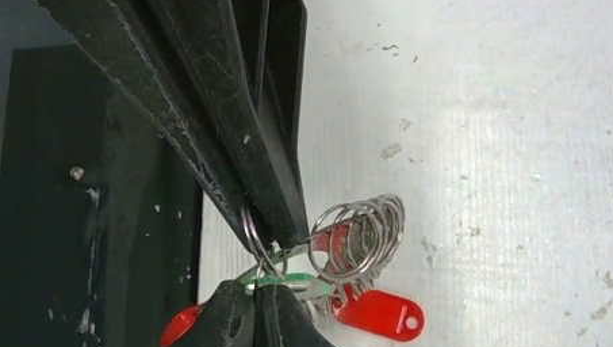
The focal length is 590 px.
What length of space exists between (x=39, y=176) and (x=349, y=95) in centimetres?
19.7

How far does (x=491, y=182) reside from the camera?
0.322 m

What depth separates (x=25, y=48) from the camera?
0.386 m

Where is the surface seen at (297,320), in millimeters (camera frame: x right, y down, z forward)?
(-2, 28, 110)

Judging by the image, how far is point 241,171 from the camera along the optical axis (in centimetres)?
14.6

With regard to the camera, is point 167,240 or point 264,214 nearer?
point 264,214

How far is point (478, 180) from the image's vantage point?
12.72 inches

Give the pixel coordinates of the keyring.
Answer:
[359, 237]

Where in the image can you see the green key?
(307,282)

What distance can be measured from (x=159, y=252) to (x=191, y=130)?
21.1cm

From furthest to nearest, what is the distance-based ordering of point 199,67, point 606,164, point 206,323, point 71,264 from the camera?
1. point 71,264
2. point 606,164
3. point 199,67
4. point 206,323

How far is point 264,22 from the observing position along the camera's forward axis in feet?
0.522

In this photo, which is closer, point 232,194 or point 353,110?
point 232,194

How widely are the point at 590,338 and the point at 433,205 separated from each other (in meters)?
0.101

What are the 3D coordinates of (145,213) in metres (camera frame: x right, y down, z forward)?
(-0.096, 0.024, 0.344)

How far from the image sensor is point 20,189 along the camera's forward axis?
35.7cm

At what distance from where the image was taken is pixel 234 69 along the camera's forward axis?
0.137 m

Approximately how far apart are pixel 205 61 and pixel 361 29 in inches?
9.28

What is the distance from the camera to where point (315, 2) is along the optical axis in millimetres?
366

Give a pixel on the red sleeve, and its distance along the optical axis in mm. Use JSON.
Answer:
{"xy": [379, 313], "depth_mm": 296}
